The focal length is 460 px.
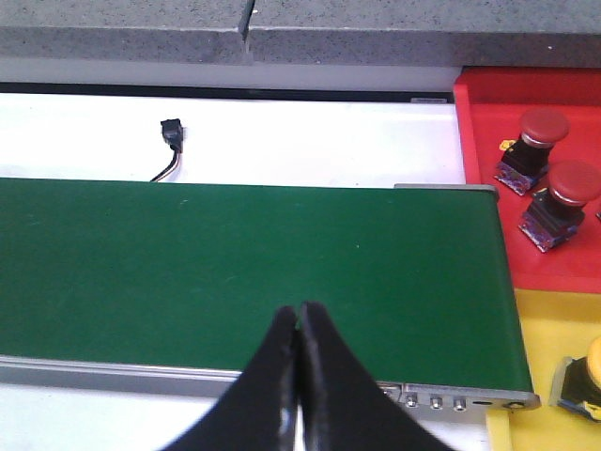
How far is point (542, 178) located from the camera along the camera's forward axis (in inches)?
17.02

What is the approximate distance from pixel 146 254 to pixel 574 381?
30.7 cm

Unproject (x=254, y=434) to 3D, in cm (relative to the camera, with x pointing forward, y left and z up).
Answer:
(6.3, 0.6, -3.0)

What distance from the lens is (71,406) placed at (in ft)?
1.148

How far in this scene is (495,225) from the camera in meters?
0.338

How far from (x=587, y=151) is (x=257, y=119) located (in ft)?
1.093

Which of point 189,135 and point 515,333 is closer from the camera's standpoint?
point 515,333

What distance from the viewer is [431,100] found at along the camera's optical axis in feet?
1.676

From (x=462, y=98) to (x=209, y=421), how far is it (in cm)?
46.1

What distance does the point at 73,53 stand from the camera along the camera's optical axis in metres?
0.494

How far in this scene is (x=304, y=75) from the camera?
1.653 ft

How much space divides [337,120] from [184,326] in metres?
0.288

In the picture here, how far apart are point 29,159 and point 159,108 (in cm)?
14.6

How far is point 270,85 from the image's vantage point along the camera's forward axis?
0.525 meters

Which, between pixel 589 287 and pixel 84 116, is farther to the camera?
pixel 84 116

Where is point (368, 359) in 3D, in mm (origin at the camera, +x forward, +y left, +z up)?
(289, -44, -90)

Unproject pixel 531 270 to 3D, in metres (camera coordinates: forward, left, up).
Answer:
(0.387, -0.194, -0.046)

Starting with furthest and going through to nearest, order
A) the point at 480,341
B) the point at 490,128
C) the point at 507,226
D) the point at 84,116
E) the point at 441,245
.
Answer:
the point at 84,116 > the point at 490,128 > the point at 507,226 > the point at 441,245 > the point at 480,341

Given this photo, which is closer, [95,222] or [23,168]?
[95,222]

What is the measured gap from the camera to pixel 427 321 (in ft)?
0.986

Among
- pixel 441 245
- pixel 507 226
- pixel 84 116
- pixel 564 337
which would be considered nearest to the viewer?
pixel 441 245

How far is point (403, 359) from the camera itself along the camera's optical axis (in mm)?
288

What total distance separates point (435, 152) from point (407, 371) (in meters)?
0.254
